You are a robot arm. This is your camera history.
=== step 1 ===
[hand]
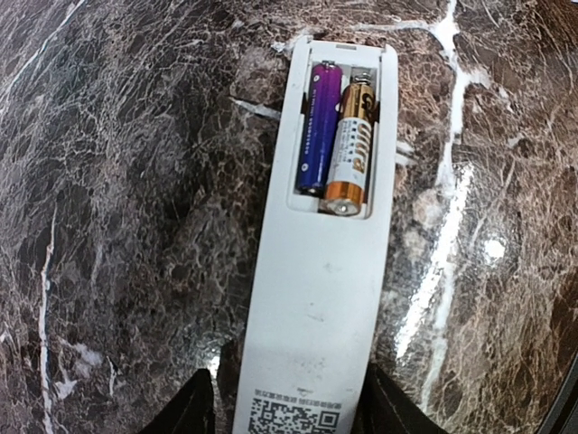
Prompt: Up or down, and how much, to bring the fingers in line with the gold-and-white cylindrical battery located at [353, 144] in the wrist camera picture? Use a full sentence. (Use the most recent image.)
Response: For the arm to point straight at the gold-and-white cylindrical battery located at [353, 144], its up/down shift in the gripper's own frame is 7.2 cm up.

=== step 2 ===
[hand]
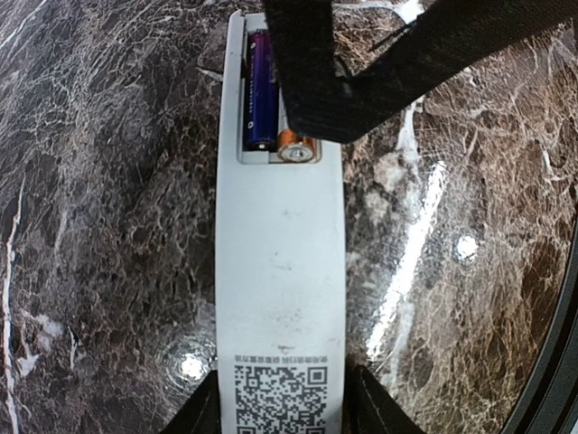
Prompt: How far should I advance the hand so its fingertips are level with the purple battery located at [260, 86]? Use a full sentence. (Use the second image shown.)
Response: Measured along the approach axis, the fingertips are short of the purple battery located at [260, 86] by 3.3 cm.

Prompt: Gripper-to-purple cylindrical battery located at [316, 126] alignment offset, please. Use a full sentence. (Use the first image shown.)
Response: The lateral and vertical move bringing the gripper in line with the purple cylindrical battery located at [316, 126] is 0.8 cm to the right and 7.6 cm up.

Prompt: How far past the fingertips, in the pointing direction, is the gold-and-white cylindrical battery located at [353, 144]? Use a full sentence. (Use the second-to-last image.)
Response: Along where the gripper points, the separation between its tips and the gold-and-white cylindrical battery located at [353, 144] is 2.2 cm.

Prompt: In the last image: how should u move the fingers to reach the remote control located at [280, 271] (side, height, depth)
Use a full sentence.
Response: The TCP reaches the remote control located at [280, 271] after a tool-frame translation of 0.3 cm to the left, 4.2 cm up and 0.5 cm forward.

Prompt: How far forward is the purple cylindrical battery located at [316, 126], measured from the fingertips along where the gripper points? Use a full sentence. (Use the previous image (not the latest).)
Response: The forward offset of the purple cylindrical battery located at [316, 126] from the gripper's fingertips along the approach axis is 2.9 cm.

